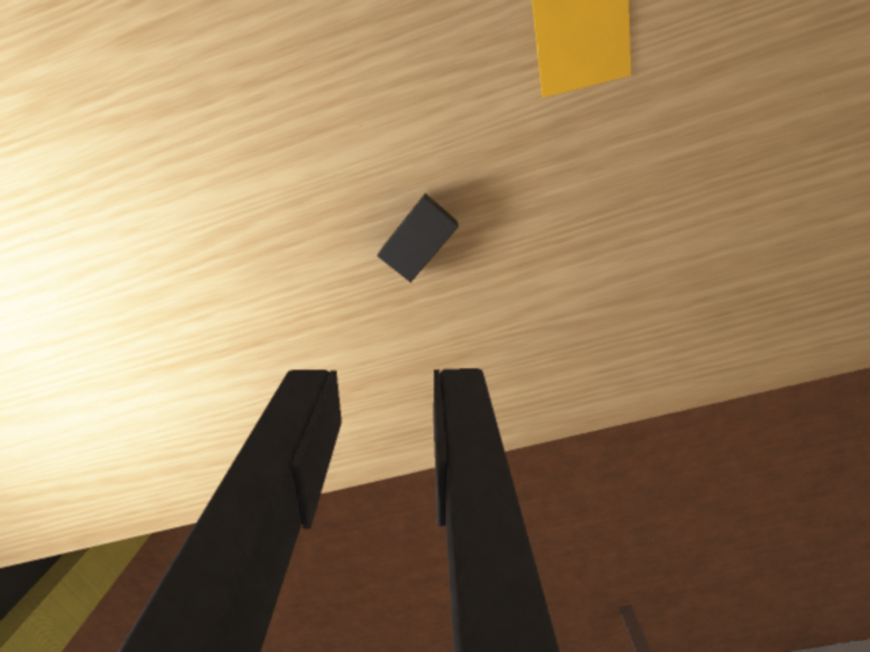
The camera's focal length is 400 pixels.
Is it the tile at (581, 42) or the block at (418, 238) that's closer to the gripper fingers?
block

how far sideways is pixel (246, 272) from the tool tip
In inches, please. Roughly is fine.
left by 5

is pixel (707, 12) more right than the gripper fingers
True or false?
true

How far left or right should I steer the arm to line up with pixel (631, 16), in inches? Roughly is fine.
right by 6

Going by the picture from the wrist, should the gripper shift up or shift down to point at pixel (631, 16)?
up

Operator here: in the gripper camera, should I jog up or down to aim at pixel (707, 12)?
up

Robot self-check: advance 20 inches in gripper direction; still short of pixel (631, 16)? True or false?
false

